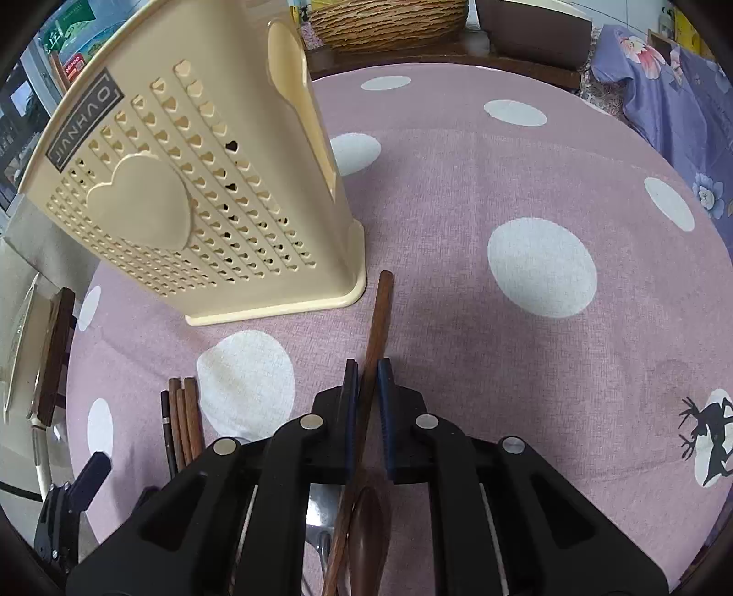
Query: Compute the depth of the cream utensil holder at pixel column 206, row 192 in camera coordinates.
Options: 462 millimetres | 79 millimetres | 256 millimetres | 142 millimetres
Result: 79 millimetres
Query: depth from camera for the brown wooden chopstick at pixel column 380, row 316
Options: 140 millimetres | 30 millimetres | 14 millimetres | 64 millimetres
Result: 140 millimetres
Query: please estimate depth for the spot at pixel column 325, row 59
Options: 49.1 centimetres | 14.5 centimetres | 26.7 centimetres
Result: 49.1 centimetres
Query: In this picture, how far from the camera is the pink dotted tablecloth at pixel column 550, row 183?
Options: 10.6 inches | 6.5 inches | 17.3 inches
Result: 6.5 inches
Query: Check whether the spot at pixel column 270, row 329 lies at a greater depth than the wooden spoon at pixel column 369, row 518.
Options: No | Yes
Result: Yes
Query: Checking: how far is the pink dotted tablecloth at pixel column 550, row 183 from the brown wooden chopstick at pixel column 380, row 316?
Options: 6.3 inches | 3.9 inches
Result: 6.3 inches
